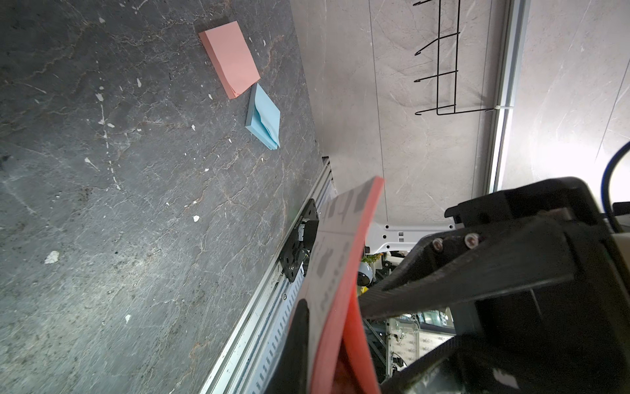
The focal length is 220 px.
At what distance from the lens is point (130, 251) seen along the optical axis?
0.185 meters

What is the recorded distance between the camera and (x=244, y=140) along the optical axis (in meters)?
0.337

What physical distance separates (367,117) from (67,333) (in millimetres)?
662

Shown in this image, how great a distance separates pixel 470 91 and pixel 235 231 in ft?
2.033

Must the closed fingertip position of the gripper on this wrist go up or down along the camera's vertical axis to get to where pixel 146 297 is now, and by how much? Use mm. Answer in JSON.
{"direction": "down", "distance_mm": 39}

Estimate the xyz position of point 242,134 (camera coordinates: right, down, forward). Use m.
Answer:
(-0.108, -0.076, 0.334)

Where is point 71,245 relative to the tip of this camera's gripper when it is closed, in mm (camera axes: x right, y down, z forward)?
(-167, -14, 56)

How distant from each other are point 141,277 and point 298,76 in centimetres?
49.9

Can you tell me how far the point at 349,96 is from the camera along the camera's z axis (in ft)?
2.099

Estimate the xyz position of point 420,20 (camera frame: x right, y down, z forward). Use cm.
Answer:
(24.8, -36.6, 51.5)

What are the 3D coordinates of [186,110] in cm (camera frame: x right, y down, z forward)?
(-14.1, -8.0, 24.2)

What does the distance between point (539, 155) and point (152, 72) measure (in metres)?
0.809

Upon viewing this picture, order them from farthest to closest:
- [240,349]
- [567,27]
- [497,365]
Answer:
[567,27] → [240,349] → [497,365]

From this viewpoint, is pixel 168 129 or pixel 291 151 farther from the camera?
pixel 291 151

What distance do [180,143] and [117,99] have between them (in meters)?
0.061

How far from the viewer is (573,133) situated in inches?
20.54

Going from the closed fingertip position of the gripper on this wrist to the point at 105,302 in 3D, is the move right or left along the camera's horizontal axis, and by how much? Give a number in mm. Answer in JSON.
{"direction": "left", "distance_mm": 158}

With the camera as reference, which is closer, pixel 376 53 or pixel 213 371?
pixel 213 371

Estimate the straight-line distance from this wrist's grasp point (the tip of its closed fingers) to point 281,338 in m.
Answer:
0.364

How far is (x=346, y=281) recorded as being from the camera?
66 millimetres

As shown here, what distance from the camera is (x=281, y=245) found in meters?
0.424

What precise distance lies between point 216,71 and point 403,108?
498mm

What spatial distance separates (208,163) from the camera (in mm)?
268

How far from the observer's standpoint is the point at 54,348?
0.141 metres

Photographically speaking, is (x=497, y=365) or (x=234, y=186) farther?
(x=234, y=186)

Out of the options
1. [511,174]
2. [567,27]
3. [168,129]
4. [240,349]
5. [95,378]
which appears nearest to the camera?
[95,378]

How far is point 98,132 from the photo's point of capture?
0.555ft
